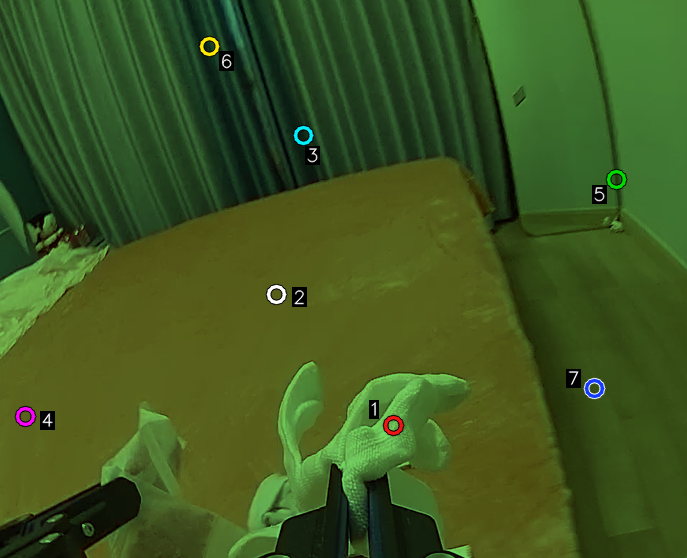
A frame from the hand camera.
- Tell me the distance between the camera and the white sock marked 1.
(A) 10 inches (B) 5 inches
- B
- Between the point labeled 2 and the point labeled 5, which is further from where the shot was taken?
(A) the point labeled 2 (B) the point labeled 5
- B
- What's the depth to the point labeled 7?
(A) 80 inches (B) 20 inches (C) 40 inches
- C
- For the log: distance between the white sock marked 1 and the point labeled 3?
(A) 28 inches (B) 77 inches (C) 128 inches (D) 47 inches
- B
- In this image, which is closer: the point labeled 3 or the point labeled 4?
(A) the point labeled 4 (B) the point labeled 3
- A
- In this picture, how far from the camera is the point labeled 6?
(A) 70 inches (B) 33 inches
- A
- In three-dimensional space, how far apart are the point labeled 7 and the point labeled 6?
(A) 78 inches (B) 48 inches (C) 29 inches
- A
